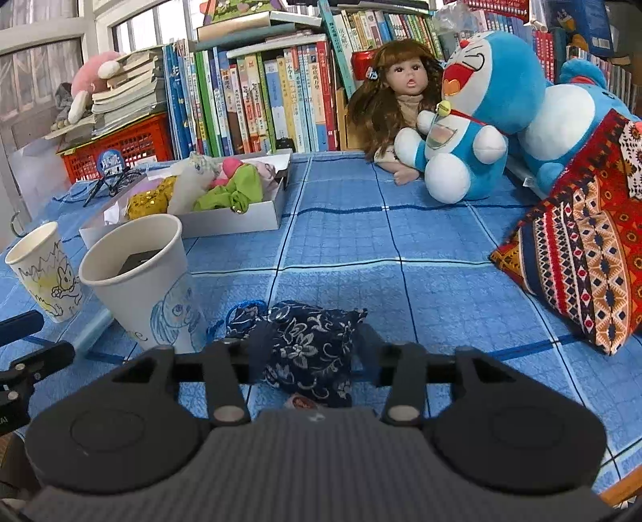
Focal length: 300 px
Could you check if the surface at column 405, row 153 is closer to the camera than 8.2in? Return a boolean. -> false
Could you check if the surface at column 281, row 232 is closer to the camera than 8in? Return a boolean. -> false
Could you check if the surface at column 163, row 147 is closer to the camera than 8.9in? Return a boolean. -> false
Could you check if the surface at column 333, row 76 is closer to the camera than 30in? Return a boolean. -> true
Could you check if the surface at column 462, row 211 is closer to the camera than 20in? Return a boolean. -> true
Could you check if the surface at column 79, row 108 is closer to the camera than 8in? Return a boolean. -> false
